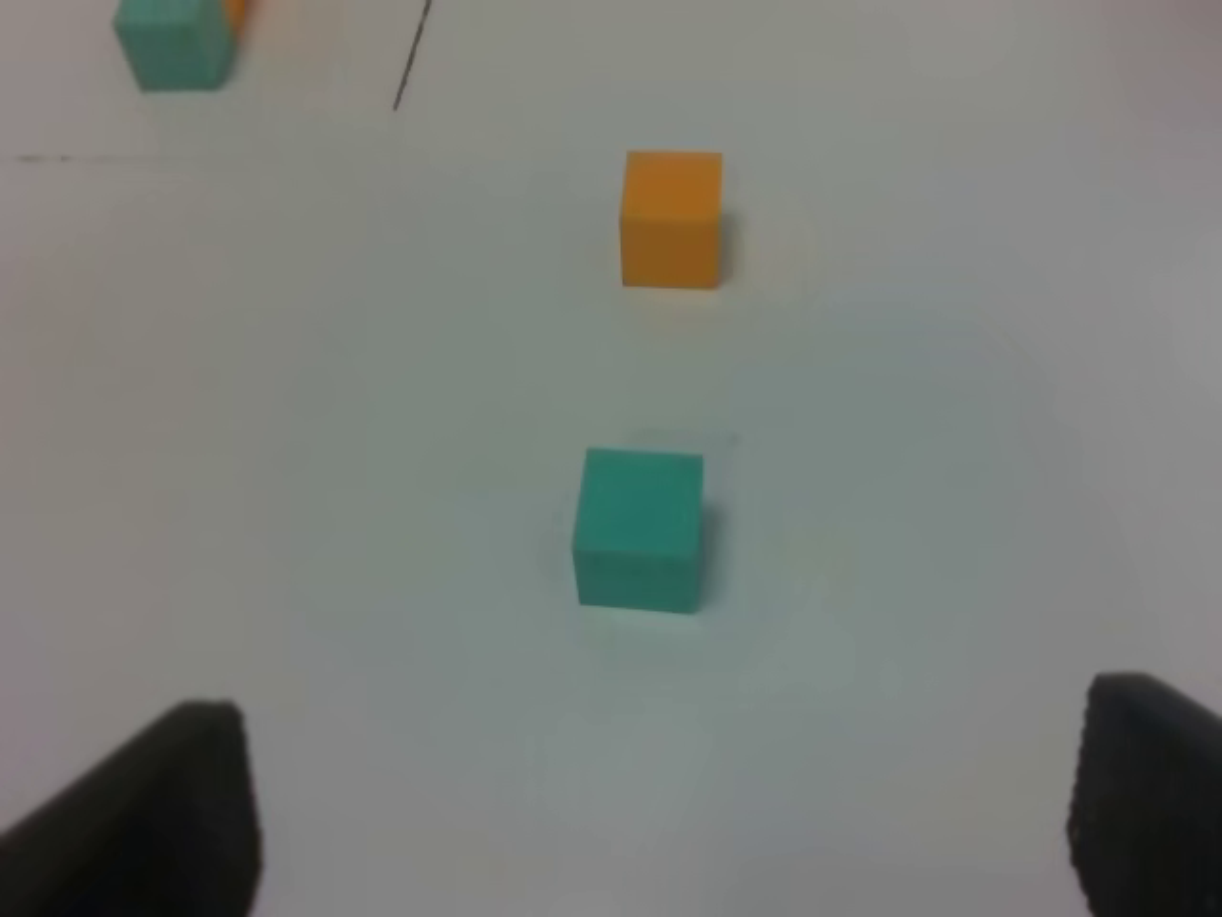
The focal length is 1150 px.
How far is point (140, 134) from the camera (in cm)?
56.7
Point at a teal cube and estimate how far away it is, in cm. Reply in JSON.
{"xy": [640, 530], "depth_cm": 36.9}
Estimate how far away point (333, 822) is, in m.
0.351
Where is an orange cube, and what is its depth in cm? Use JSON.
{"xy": [673, 218], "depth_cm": 45.5}
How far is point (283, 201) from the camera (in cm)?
53.3
